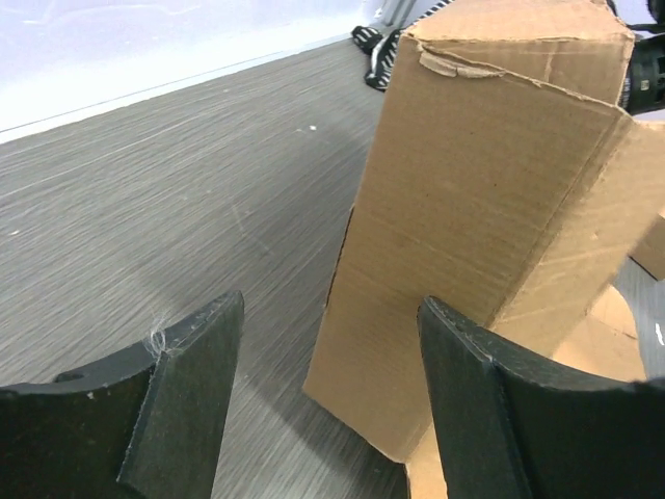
The brown box at (500, 208) lies roughly 67 millimetres from the fingertips.
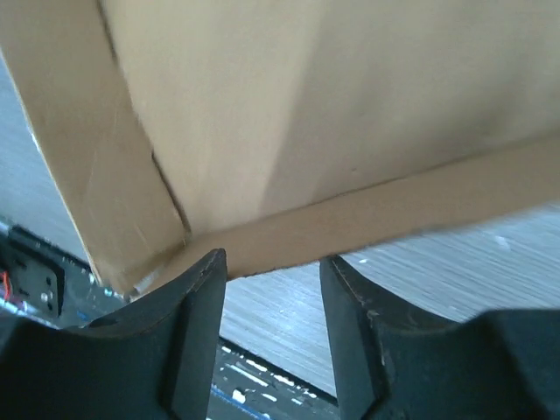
The brown box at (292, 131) lies roughly 77 millimetres from the fingertips.
